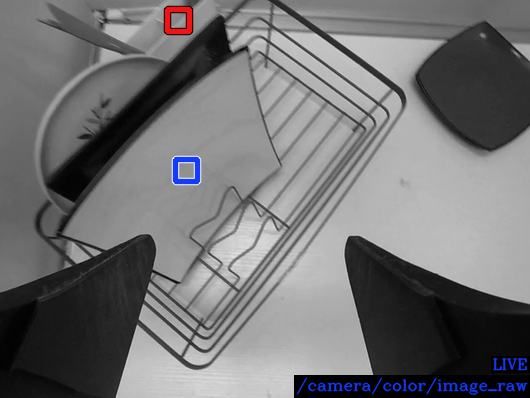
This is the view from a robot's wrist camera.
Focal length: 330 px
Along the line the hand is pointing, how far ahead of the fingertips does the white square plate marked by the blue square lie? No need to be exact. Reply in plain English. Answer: The gripper's remaining advance to be level with the white square plate marked by the blue square is 0.14 meters.
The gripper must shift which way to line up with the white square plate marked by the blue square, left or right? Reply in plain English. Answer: The white square plate marked by the blue square lies to the gripper's left.
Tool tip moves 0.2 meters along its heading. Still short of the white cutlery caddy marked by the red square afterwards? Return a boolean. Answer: True
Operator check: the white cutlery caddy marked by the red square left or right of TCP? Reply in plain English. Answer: The white cutlery caddy marked by the red square lies to the gripper's left.
